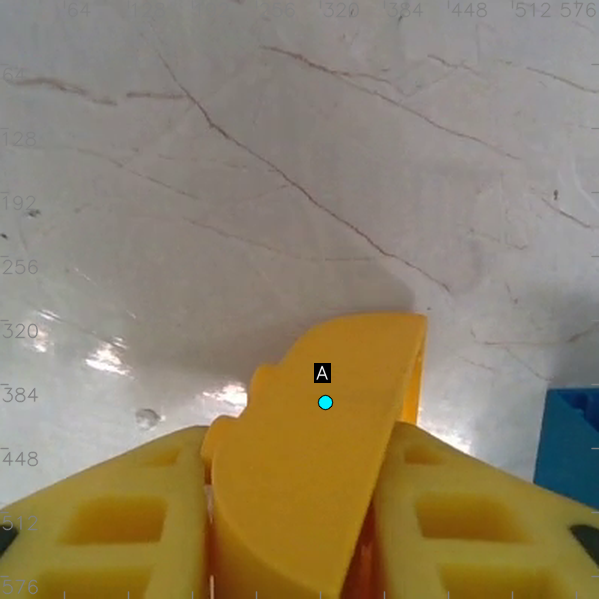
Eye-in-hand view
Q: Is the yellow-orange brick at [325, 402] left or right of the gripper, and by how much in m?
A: 0.005 meters to the right
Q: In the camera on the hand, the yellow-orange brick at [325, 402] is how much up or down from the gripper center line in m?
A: 0.015 meters up
